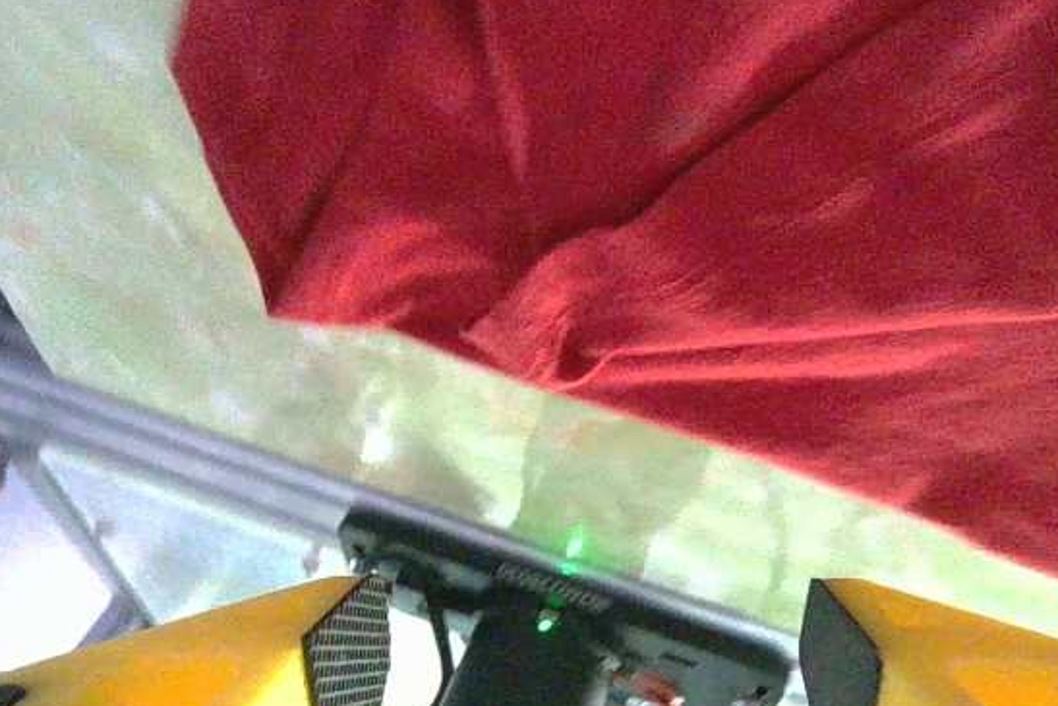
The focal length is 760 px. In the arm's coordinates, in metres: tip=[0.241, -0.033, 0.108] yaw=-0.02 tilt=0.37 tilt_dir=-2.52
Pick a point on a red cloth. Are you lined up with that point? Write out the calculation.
Red cloth: at (799, 165)
Going straight down, the gripper lands at: (720, 208)
Error right in the picture ~ 0.014 m
Error up in the picture ~ 0.010 m
Picture right, in the arm's axes = (cos(yaw), sin(yaw)) = (cos(-0.02), sin(-0.02)) = (1.000, -0.020)
Picture up, in the arm's axes = (-sin(yaw), cos(yaw)) = (0.020, 1.000)
Move = error right * picture right + error up * picture up = 0.014 * (1.000, -0.020) + 0.010 * (0.020, 1.000) = (0.014, 0.010) m
Goal = tip + move = (0.241, -0.033) + (0.014, 0.010) = (0.255, -0.023) m
Distance to move = sqrt(0.014**2 + 0.010**2) = 0.017 m
Lined up (within 0.02 m)? 0.017 < 0.02, so yes
